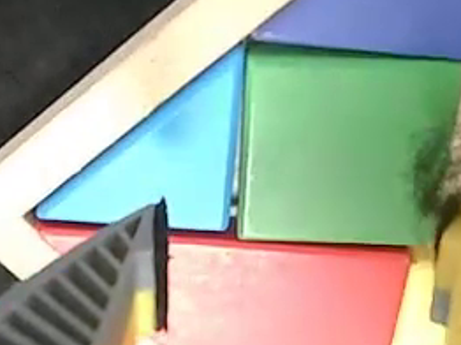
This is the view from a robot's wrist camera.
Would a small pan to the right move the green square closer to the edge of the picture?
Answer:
no
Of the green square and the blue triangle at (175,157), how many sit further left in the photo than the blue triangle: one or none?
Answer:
none
